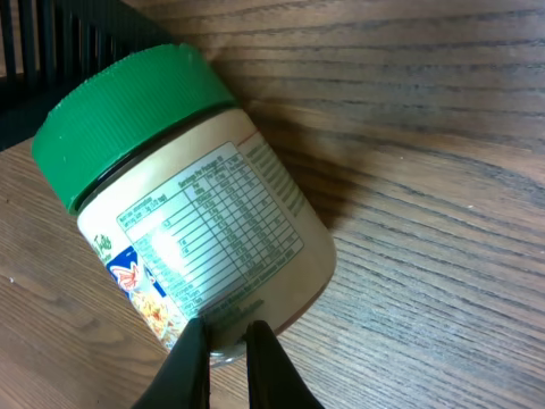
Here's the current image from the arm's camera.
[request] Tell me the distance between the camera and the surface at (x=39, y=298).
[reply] 275 millimetres.
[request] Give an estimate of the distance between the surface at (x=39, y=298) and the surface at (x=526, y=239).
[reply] 311 millimetres.
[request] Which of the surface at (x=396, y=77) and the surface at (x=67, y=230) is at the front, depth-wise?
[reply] The surface at (x=396, y=77).
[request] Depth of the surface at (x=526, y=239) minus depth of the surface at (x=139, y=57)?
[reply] 22 millimetres.
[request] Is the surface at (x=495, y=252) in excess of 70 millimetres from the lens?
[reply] Yes.
